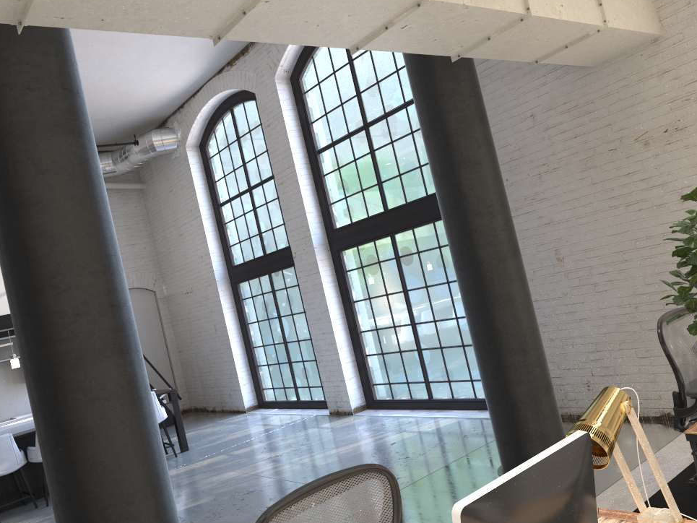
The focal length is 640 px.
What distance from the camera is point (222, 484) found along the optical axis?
6.64 m

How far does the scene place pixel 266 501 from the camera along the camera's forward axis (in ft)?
18.7

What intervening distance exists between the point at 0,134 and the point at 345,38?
70.1 inches

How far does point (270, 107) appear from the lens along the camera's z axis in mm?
9040

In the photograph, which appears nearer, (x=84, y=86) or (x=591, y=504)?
(x=591, y=504)

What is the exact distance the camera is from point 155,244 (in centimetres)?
1287

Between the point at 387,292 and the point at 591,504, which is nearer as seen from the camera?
the point at 591,504

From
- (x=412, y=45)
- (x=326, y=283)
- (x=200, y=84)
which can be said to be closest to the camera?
(x=412, y=45)

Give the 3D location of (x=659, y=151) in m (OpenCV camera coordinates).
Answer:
(2.45, -0.87, 5.02)

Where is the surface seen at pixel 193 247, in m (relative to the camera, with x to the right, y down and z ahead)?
(-2.79, -0.25, 11.57)

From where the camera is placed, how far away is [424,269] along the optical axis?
7649 mm

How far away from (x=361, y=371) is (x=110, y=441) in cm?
611

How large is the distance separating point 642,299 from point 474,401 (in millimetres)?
2547

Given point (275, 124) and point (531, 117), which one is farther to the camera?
point (275, 124)

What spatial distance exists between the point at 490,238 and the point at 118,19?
9.87 feet

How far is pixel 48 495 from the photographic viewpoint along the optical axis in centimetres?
809

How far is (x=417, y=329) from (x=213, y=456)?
3.04 meters

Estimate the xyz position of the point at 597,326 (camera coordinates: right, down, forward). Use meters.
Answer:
(2.21, 0.57, 5.66)

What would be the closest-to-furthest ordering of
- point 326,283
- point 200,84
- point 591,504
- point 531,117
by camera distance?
point 591,504 < point 531,117 < point 326,283 < point 200,84

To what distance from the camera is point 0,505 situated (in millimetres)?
7764

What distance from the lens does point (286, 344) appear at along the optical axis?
10249mm

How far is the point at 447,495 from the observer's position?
478cm

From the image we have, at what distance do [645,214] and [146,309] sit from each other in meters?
9.97
